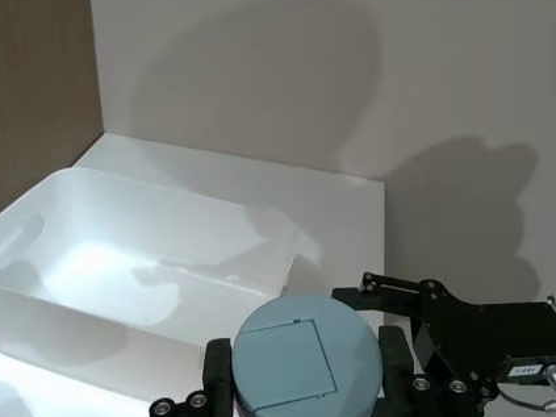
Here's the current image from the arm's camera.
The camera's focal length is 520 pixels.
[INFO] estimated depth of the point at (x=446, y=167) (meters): 0.81
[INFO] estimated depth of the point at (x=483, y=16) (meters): 0.68
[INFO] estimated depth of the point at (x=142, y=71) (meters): 0.82
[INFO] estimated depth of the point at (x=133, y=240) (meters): 0.65
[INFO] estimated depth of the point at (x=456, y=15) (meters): 0.68
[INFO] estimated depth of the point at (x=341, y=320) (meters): 0.19
